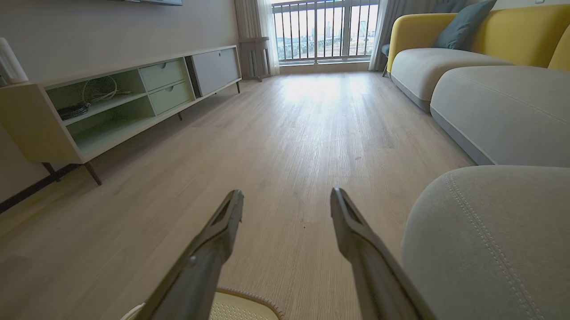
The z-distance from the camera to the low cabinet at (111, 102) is 1.19 metres.
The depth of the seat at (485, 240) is 0.28 metres.
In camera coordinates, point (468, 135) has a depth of 0.97 metres.
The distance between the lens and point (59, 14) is 1.14 metres.
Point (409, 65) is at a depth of 1.82 metres.
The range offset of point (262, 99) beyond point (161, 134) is 0.66 metres.
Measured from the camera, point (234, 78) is 2.44 metres away.
